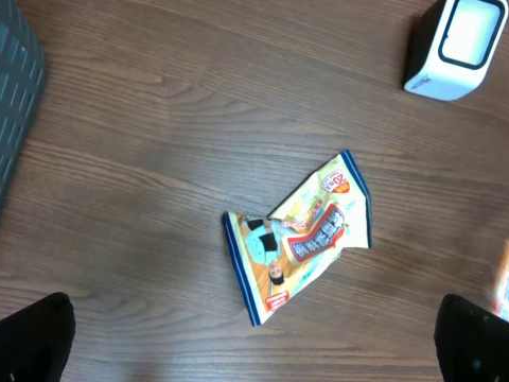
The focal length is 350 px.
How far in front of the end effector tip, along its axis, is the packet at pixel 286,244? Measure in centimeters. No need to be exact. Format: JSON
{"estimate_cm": 27}

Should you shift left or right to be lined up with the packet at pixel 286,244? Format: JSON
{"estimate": "right"}

